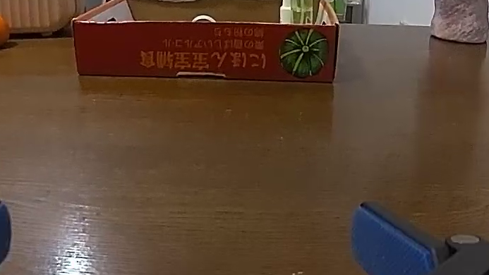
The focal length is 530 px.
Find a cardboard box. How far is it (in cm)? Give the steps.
Location: (136, 35)
Edge pixels: (72, 33), (337, 41)
Size in pixels = sqrt((337 - 72)^2 + (41 - 33)^2) = 265 px
Physical size: about 32.2 cm
Distance from the camera = focal length * physical size / size in pixels = 530 * 32.2 / 265 = 64.4 cm
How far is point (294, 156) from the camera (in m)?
0.424
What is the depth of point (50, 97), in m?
0.581
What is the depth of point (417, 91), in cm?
57.2
